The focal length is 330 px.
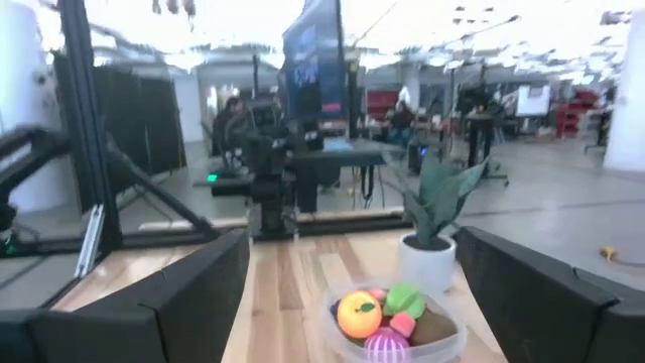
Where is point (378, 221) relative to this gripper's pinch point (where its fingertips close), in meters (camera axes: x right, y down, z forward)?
(0.127, 0.076, 0.727)

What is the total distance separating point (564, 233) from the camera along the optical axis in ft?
9.635

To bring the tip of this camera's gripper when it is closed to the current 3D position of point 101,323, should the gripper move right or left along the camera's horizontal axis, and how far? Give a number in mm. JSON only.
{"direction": "left", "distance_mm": 42}

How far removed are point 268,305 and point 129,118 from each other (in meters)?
3.697

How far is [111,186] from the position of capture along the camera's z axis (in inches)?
27.32

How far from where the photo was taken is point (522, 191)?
428.2cm

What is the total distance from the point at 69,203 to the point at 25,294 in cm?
364.2

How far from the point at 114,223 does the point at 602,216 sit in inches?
167.71

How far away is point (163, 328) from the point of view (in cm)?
6.0

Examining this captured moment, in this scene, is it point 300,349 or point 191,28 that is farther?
point 191,28

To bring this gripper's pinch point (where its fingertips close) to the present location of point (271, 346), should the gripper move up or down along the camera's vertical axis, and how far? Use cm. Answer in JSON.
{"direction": "down", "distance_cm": 19.3}

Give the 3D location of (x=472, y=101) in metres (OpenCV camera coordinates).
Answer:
(2.138, -1.199, 4.715)

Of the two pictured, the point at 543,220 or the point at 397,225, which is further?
the point at 543,220

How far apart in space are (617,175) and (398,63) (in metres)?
3.743

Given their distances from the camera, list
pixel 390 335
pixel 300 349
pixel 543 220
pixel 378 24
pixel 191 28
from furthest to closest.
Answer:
pixel 378 24, pixel 191 28, pixel 543 220, pixel 300 349, pixel 390 335

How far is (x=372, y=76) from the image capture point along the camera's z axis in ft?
15.995

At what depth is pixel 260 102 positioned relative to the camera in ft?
1.950

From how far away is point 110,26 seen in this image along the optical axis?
3.867 m

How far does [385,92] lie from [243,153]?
15.499 feet

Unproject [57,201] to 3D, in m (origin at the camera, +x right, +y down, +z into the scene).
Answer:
(-2.765, 0.175, 3.362)

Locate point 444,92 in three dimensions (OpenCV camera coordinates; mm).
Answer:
(1868, -1424, 5055)

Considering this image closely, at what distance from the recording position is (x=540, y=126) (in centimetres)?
551.4

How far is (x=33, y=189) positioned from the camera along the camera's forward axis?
319.0cm

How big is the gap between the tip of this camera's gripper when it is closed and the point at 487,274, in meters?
0.040

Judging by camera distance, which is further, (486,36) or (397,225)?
(486,36)

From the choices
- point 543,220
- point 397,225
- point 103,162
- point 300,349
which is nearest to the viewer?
point 300,349

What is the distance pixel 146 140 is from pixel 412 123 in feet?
11.751
